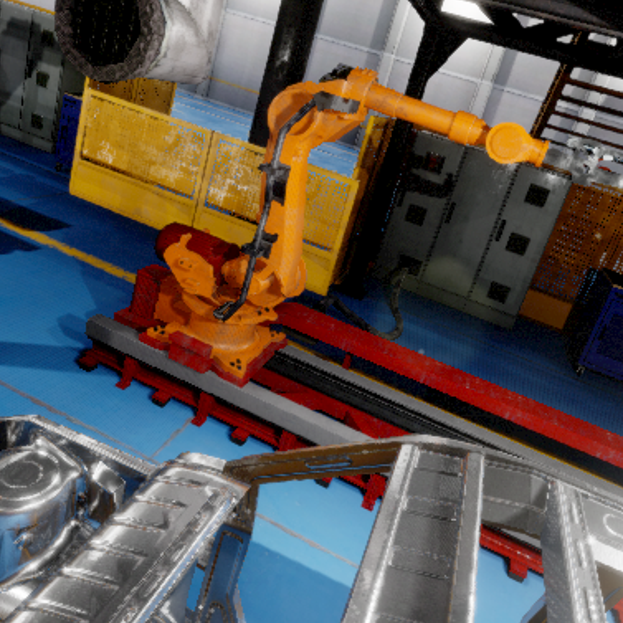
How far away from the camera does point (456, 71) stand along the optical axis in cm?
1955

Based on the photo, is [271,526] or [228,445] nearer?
[271,526]

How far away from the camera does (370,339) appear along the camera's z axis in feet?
14.6

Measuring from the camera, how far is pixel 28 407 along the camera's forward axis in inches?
145

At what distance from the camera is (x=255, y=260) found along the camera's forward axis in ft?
11.1

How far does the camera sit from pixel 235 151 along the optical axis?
6443mm

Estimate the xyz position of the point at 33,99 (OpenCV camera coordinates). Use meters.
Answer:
(-4.68, -3.61, 8.77)

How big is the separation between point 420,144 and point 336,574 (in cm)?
538

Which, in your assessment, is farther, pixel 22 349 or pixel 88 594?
pixel 22 349

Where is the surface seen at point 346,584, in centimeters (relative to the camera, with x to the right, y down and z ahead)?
(20, 145, 313)

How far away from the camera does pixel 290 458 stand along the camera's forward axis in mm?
1523

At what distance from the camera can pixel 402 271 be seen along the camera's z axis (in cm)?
700

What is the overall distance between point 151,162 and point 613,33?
5.51 meters

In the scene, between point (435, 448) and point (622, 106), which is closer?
point (435, 448)

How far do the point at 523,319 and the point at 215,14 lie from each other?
6.46m

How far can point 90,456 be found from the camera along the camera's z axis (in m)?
1.89

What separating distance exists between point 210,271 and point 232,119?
17.8 metres

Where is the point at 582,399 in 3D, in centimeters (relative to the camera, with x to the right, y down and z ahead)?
(304, 94, 595)

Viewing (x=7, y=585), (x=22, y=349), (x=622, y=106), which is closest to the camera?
(x=7, y=585)

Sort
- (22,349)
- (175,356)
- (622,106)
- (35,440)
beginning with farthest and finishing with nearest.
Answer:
(622,106) > (22,349) > (175,356) > (35,440)

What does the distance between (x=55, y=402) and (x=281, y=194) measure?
2.09 meters

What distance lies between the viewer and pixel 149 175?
275 inches

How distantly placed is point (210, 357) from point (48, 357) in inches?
50.4
